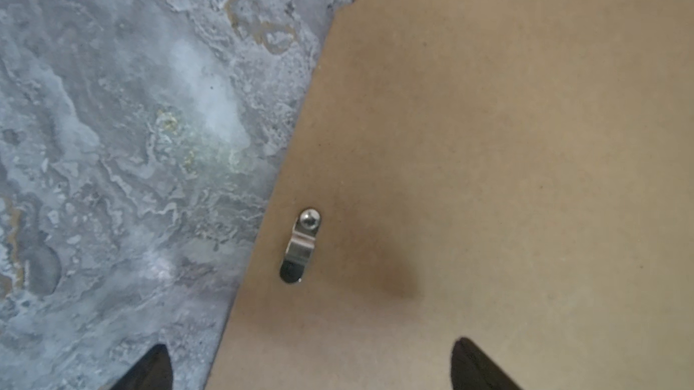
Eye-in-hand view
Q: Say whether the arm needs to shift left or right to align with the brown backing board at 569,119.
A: right
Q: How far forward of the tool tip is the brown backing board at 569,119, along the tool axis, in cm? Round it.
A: 4
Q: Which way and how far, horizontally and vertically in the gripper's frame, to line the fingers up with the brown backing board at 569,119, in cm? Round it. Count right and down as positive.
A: (8, -5)
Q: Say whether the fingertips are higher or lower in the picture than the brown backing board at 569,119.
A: lower
